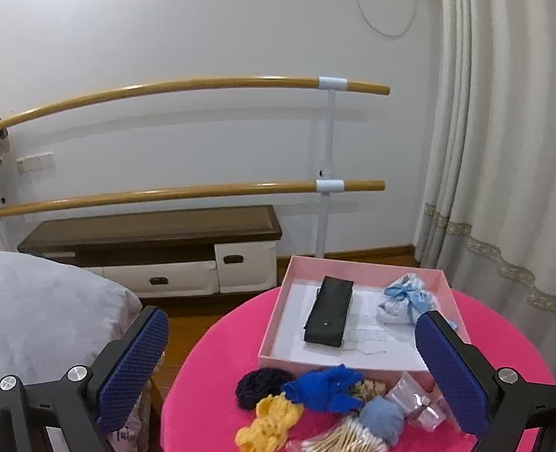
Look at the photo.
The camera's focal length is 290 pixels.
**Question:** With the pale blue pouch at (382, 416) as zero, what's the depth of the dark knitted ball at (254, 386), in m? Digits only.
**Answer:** 0.060

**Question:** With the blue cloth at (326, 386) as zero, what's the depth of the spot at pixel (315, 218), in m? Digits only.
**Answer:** 1.527

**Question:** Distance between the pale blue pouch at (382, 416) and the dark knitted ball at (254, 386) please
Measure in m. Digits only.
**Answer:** 0.158

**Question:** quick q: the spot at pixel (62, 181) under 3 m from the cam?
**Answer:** yes

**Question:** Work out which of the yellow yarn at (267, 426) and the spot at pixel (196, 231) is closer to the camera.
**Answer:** yellow yarn at (267, 426)

